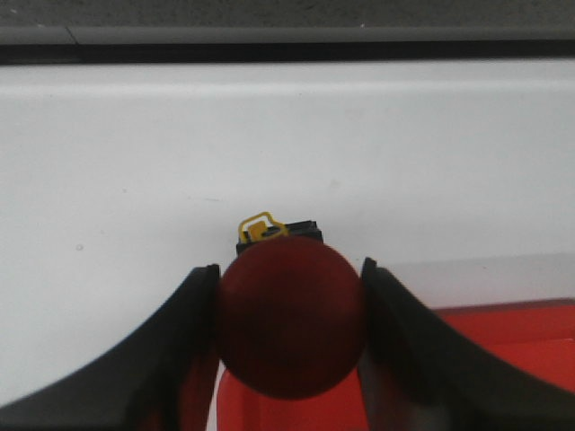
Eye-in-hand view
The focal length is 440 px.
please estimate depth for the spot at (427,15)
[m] 0.241 metres
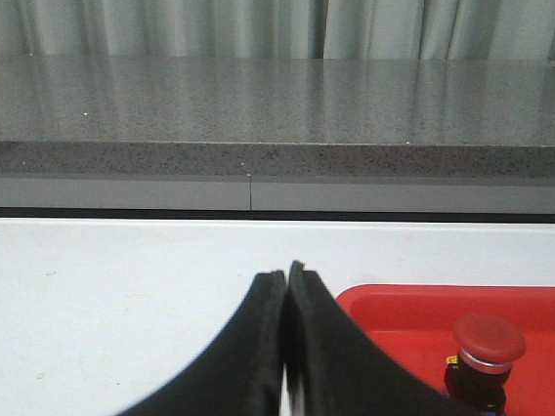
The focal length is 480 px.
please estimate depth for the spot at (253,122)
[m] 0.603 metres
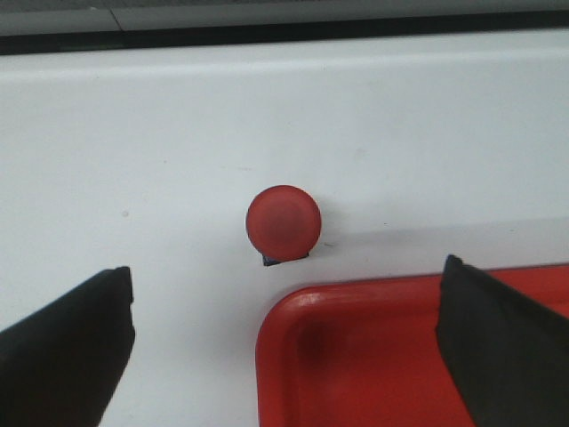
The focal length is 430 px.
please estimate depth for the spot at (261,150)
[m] 0.312 metres
